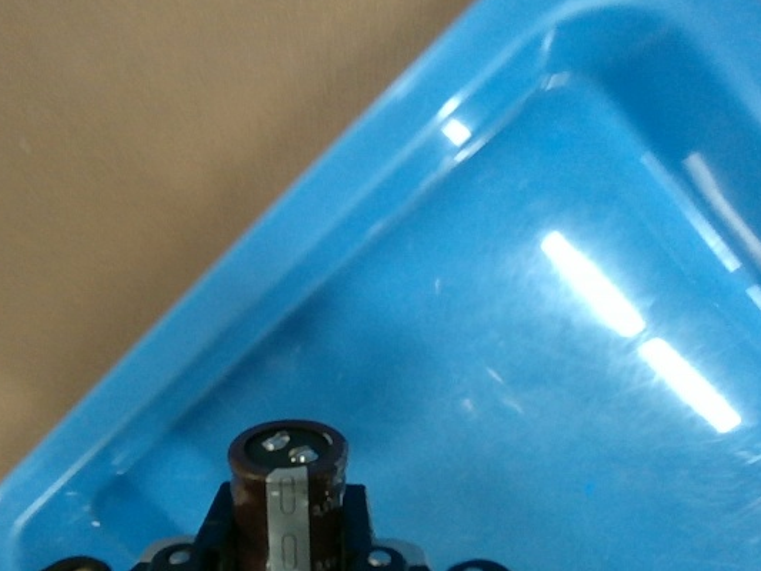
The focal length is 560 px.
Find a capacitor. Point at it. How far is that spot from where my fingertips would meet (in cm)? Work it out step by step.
Where the fingertips would meet: at (292, 535), depth ≈ 16.4 cm
Capacitor: at (287, 527), depth ≈ 12.8 cm
Ahead = object depth - fingertip depth = 12.8 - 16.4 = -3.6 cm
Right of the fingertips ≈ 0.1 cm
Down from the fingertips ≈ -1.6 cm
Total distance = √(ahead² + right² + down²) = √((-3.6)² + 0.1² + (-1.6)²) = 3.9 cm
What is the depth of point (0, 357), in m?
0.19
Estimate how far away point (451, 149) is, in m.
0.15
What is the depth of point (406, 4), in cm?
14.6
